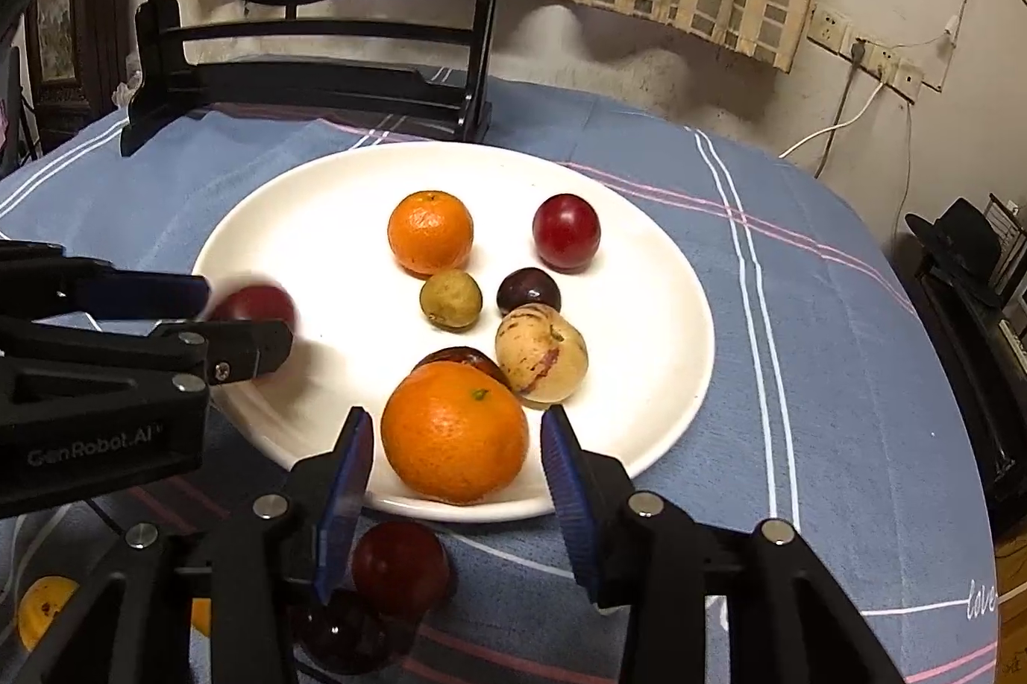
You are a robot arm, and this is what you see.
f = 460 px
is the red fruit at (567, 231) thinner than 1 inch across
no
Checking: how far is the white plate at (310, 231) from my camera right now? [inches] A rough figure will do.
10 inches
